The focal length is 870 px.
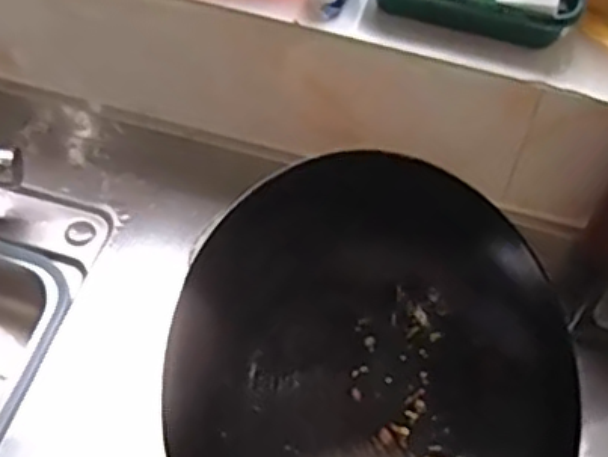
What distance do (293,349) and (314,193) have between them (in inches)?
4.41

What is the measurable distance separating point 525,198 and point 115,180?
43.6 cm

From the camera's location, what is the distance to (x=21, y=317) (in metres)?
0.961

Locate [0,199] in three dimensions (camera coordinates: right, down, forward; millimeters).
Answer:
(-320, -28, 931)

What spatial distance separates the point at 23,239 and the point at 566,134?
1.829 ft

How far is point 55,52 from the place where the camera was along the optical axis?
1.068 metres

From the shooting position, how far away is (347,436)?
62.2cm

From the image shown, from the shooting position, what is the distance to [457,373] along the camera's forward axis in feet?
2.167

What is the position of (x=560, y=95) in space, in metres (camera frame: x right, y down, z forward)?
(0.222, -0.113, 0.764)

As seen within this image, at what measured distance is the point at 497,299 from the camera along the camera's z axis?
0.650 m

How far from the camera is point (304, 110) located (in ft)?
3.303

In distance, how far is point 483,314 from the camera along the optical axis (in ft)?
2.149

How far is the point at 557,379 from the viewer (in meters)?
0.631

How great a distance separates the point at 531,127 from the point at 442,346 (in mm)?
248

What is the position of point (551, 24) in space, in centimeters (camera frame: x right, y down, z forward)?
(20.8, -16.9, 74.8)

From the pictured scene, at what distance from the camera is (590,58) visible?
31.30 inches

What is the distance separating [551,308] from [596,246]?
0.610 ft
